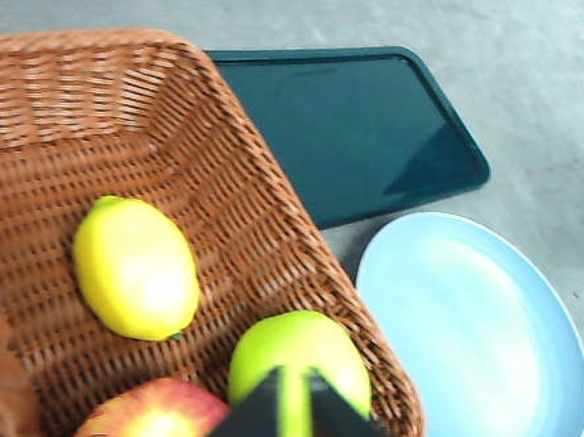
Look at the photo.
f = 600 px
1. Should a hand pushing the lemon toward the gripper rest on its right side, camera's view?
no
2. Suppose the gripper grabbed at its current spot and missed the lemon; from the camera's view, was the lemon to the right or left of the miss?
left
3. The arm sets a ruler down so it separates the red apple from the green fruit at (301, 350). Which side of the ruler is the red apple on in the image, left or right?
left
4. To stop the green fruit at (301, 350) from being pushed sideways into the red apple, which side of the green fruit at (301, 350) should a stopper go on, right or left, as the camera sees it?
left
5. Cropping in from just one edge, from which edge, bottom or top, would the red apple survive longer than the green fruit at (301, 350)?
top
